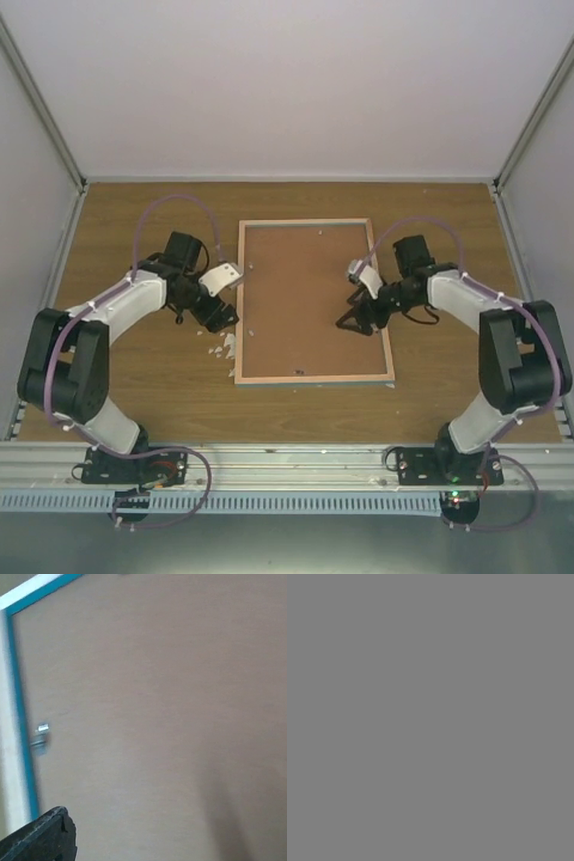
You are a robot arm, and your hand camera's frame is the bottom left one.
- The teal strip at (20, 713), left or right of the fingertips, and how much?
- Looks like 0.116 m to the left.
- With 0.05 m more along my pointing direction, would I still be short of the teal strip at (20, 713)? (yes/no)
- Yes.
